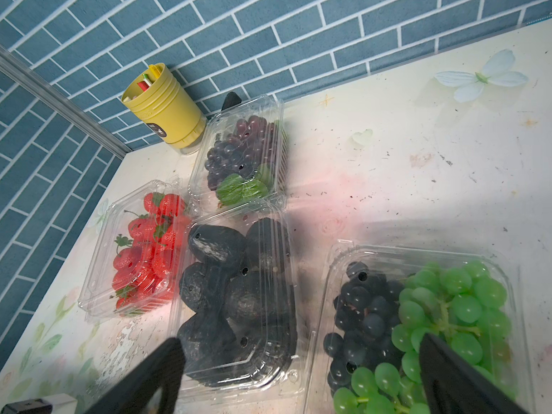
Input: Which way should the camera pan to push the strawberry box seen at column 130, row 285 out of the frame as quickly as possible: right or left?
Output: Right
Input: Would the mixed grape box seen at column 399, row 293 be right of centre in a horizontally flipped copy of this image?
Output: No
